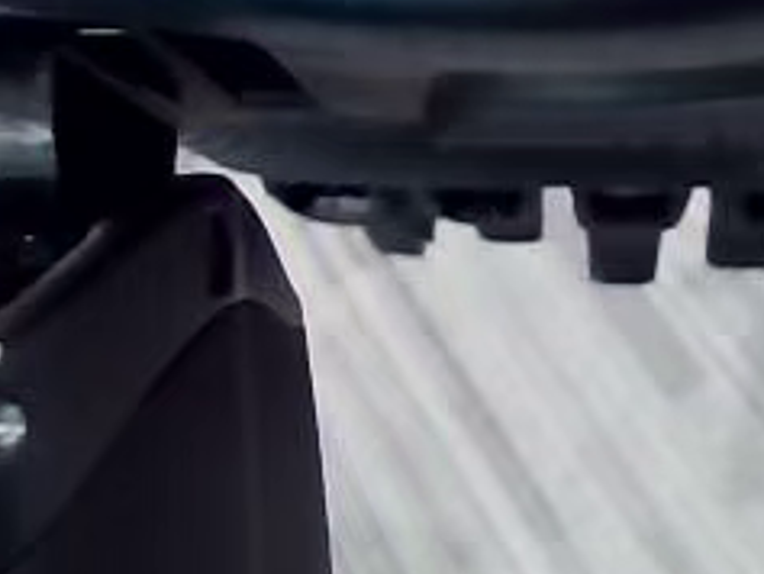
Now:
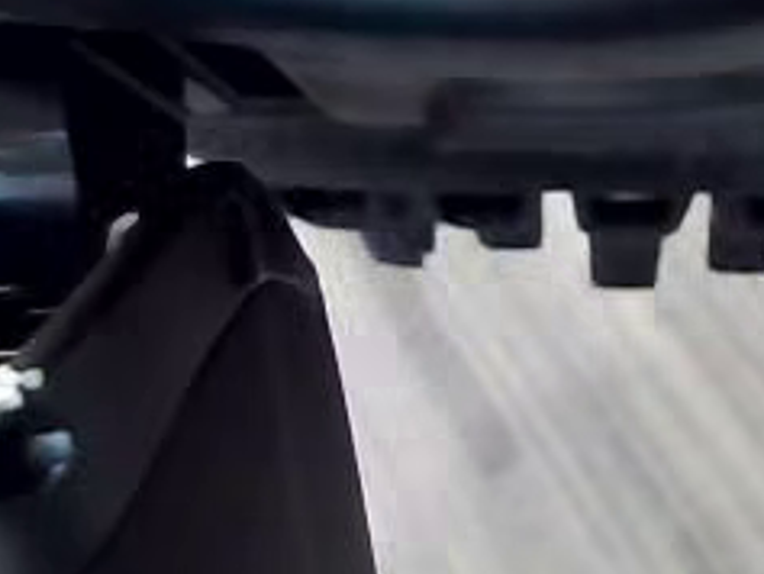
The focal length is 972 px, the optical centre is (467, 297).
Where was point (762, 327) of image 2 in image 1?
out of view
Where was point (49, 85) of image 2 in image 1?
on the gripper
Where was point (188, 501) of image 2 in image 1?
on the gripper
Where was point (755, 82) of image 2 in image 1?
on the gripper
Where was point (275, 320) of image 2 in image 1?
on the gripper
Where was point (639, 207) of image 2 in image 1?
on the gripper
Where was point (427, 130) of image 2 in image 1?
on the gripper
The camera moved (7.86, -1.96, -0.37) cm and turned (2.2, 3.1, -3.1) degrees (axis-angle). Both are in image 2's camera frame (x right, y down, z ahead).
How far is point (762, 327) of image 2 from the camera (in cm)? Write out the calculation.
Same point in image 1: out of view, so can't triangulate
Depth ≈ 61.6 cm
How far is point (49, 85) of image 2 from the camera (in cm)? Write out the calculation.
Same point in image 1: it moves with the camera, so can't triangulate
Depth ≈ 6.0 cm
